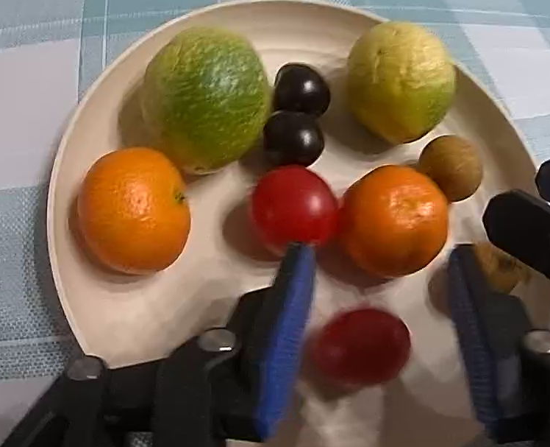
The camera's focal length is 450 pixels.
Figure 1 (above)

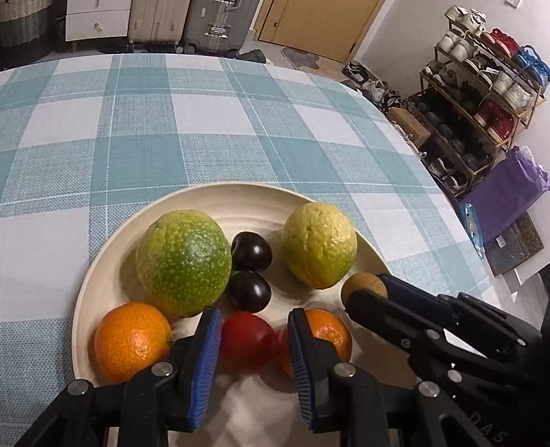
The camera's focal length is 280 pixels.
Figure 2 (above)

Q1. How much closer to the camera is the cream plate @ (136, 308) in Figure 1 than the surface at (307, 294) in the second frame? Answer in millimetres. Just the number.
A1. 29

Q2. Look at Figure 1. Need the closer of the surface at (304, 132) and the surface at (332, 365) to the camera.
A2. surface at (332, 365)

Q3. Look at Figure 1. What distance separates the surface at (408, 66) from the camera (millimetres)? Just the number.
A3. 175

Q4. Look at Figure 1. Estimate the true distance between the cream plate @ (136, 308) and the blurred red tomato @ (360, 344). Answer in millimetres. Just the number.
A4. 83

